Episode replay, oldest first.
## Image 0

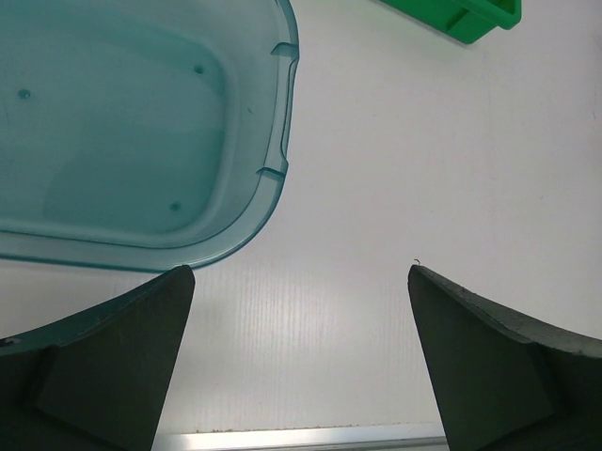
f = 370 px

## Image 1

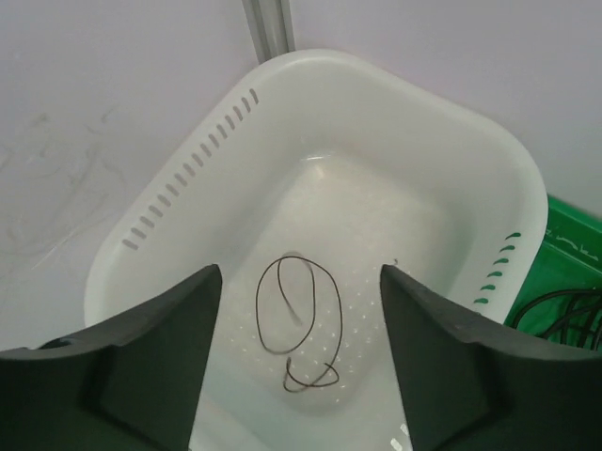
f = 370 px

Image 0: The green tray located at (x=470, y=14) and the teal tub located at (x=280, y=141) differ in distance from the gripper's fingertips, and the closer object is the teal tub.
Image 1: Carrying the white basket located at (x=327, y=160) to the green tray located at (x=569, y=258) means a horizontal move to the right in the frame.
